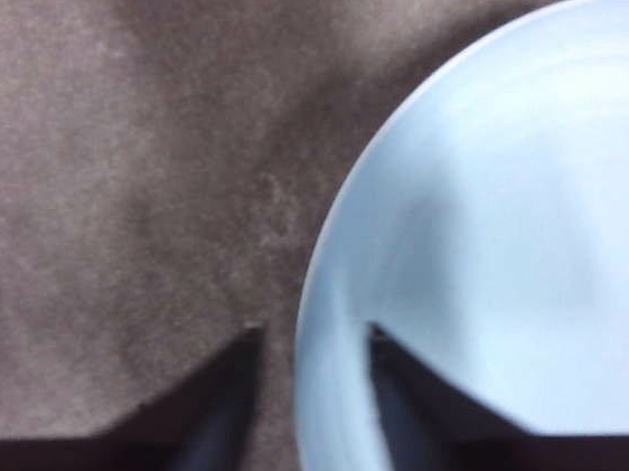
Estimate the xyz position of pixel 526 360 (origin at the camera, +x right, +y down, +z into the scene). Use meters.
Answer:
(0.064, 0.038, 0.153)

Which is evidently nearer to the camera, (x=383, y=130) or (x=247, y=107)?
(x=383, y=130)

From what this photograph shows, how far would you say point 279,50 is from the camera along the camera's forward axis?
16.1cm

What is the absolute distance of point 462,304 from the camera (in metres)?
0.15

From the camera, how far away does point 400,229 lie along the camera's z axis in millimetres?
152

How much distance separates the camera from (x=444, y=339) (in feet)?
0.50

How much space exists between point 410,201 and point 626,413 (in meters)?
0.09

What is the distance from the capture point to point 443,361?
153mm

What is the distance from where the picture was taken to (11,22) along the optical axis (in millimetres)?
160

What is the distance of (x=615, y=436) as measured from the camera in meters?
0.06

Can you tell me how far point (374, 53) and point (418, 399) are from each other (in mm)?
112

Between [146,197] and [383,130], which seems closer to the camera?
[383,130]

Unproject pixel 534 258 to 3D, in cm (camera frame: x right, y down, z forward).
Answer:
(6.6, 0.7, 15.4)

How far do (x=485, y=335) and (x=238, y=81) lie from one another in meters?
0.11

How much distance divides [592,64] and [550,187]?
1.44 inches

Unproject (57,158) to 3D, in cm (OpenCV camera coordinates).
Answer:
(-7.9, -2.4, 15.8)

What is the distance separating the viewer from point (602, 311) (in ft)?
0.50

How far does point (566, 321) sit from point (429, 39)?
0.10 metres

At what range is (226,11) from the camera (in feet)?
0.53

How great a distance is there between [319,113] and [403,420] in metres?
0.10

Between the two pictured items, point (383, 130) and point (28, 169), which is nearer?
point (383, 130)
